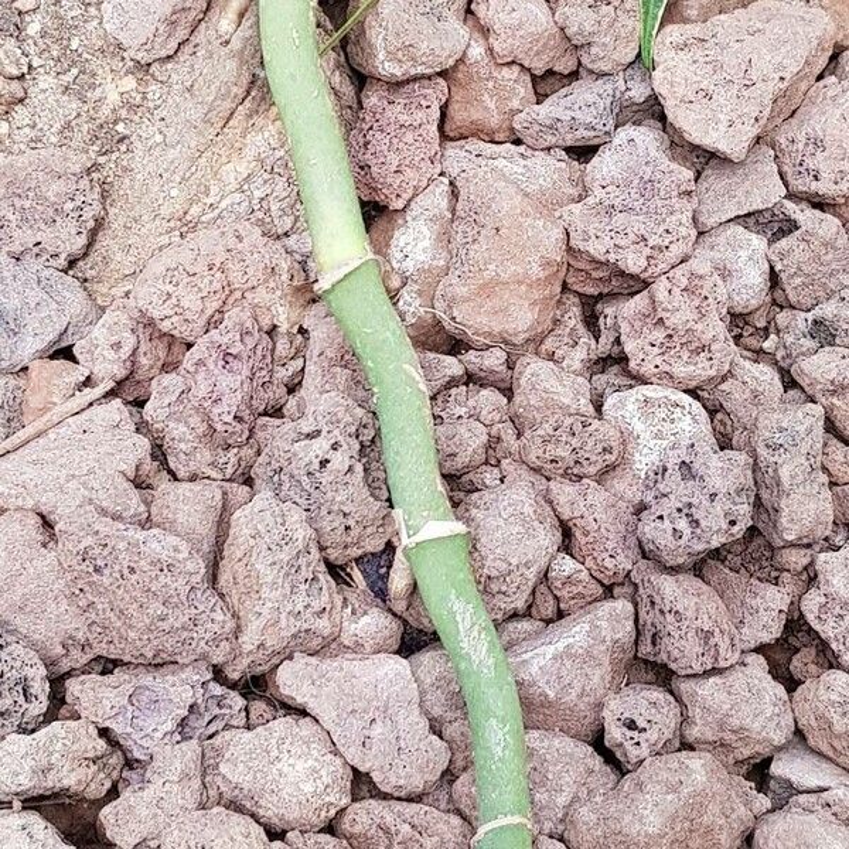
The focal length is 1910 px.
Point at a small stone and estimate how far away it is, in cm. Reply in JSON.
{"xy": [156, 706], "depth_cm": 42.1}
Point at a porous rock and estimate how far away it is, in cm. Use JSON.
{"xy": [670, 808], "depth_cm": 41.3}
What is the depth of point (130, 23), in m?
0.47
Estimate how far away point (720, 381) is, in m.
0.47
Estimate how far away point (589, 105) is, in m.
0.49
